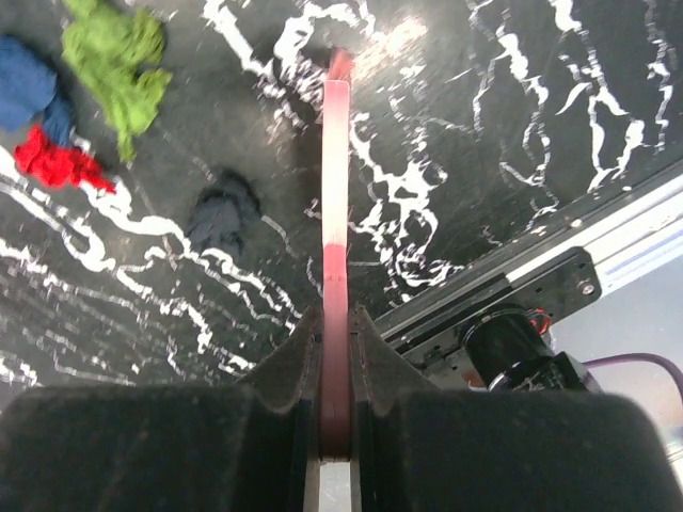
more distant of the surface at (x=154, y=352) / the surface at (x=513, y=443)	The surface at (x=154, y=352)
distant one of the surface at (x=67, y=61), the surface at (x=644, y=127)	The surface at (x=644, y=127)
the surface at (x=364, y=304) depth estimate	33.9 cm
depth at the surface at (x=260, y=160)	25.4 cm
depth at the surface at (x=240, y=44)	21.5 cm
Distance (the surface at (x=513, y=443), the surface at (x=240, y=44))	23.2 cm
